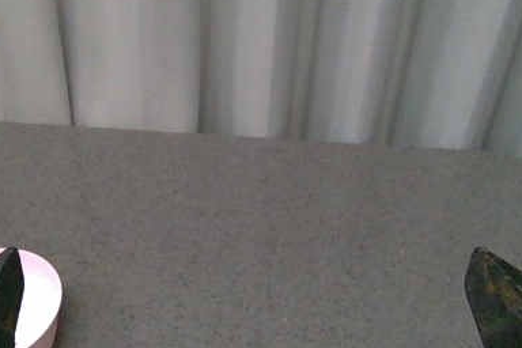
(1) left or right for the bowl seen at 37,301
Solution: left
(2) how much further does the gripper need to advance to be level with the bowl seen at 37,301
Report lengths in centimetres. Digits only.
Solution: 23.6
